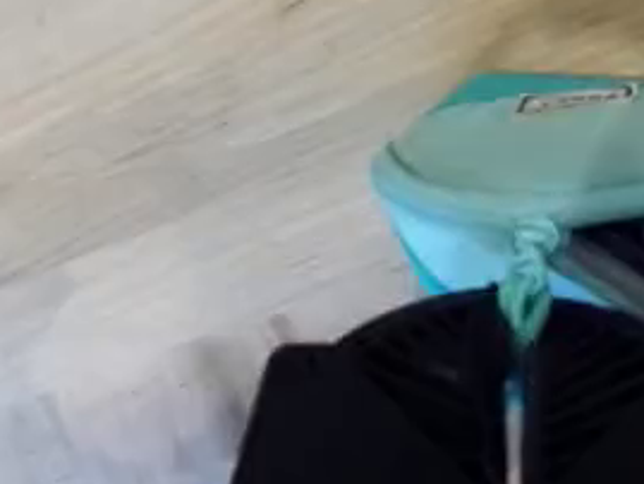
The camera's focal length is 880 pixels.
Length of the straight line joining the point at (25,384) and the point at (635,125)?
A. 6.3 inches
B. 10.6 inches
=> B. 10.6 inches
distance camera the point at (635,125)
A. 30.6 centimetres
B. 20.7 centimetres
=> B. 20.7 centimetres
